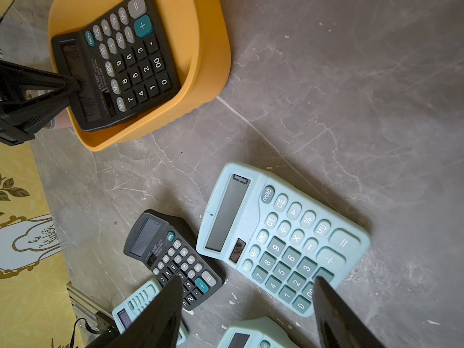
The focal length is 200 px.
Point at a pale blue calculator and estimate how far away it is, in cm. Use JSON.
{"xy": [280, 237], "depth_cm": 19.8}
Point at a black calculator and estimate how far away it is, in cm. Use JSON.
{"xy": [117, 57], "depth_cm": 25.0}
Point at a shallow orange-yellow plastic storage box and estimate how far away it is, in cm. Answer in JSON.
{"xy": [204, 38], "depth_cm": 15.9}
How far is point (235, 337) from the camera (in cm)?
23.5
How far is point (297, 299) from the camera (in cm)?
20.9
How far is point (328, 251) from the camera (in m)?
0.18
